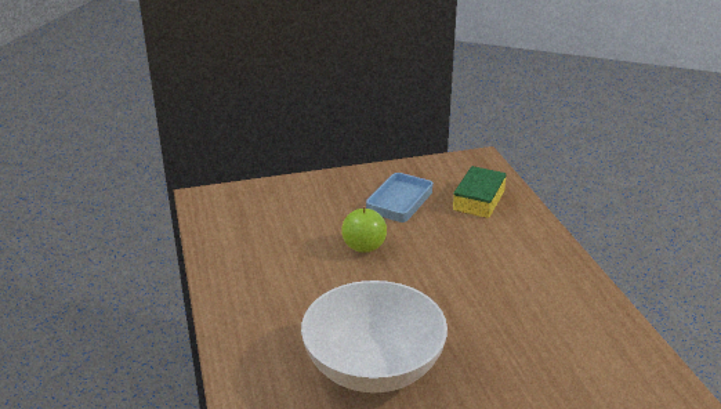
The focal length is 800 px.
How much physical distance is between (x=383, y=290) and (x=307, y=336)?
0.379 feet

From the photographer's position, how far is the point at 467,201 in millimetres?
1180

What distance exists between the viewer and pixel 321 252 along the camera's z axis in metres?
1.112

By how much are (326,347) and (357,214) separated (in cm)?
22.4

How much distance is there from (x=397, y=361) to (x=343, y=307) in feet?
0.302

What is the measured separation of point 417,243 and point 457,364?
0.243 metres

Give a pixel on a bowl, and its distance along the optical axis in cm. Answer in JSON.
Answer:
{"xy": [373, 335], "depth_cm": 95.8}

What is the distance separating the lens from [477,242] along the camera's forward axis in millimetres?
1130

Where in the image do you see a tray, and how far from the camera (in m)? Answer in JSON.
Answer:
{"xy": [399, 196], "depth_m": 1.228}

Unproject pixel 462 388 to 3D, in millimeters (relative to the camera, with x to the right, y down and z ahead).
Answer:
(113, 206, 890)

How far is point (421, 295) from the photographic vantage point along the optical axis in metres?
0.938

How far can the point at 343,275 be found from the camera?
1.066 meters

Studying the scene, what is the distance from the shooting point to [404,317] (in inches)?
37.66

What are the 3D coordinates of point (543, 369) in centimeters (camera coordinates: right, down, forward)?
(21.0, 19.0, 91.5)

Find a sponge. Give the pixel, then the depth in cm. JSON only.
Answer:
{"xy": [479, 191], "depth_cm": 118.4}

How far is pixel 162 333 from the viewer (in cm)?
215.5

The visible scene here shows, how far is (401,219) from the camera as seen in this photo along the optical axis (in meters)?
1.171
